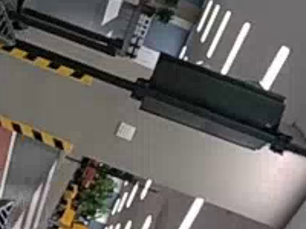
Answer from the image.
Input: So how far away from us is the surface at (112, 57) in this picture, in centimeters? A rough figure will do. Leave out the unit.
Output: 255
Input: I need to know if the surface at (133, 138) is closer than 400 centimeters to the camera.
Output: yep
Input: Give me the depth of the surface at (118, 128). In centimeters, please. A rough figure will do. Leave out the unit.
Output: 249
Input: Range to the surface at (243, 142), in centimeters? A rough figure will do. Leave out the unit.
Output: 181
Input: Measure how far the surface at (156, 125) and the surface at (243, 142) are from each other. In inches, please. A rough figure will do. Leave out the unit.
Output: 32
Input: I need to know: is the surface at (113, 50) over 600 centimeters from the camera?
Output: nope
